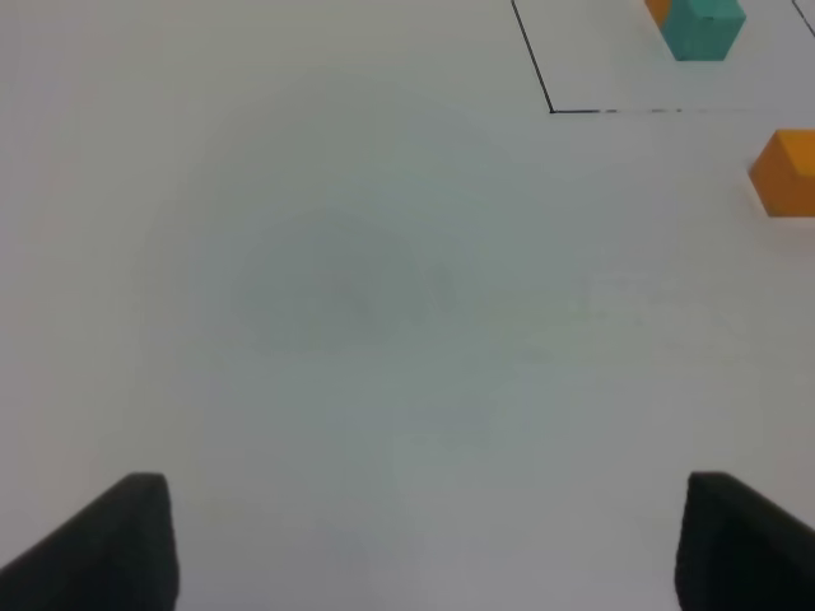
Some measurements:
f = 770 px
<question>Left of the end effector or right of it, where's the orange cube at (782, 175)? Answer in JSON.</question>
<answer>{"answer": "right"}</answer>
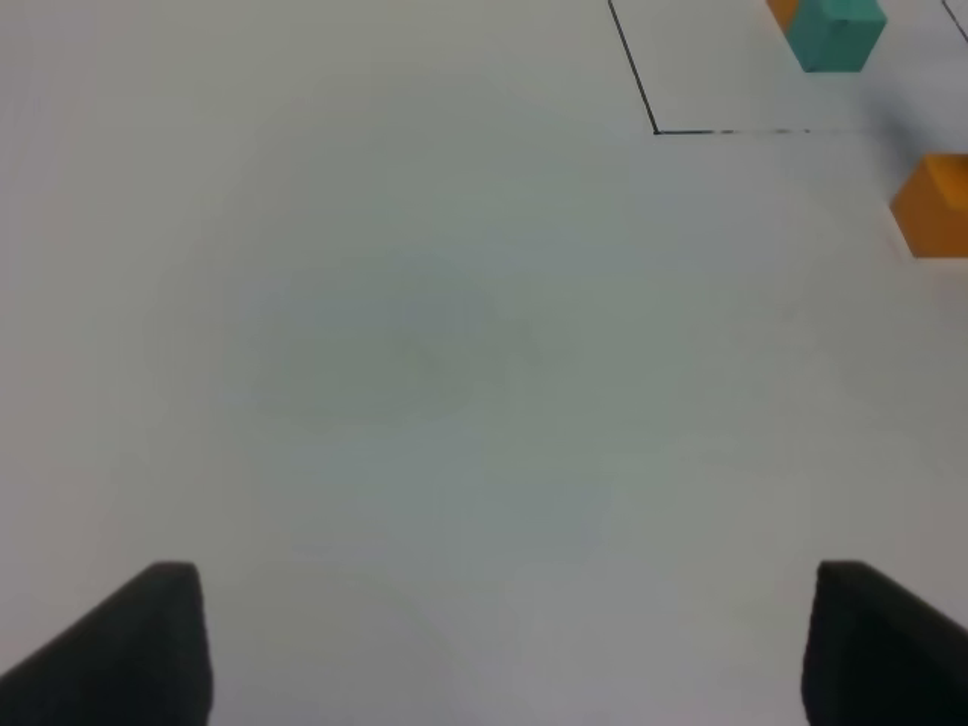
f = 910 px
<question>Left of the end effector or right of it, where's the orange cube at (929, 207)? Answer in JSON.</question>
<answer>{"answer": "right"}</answer>
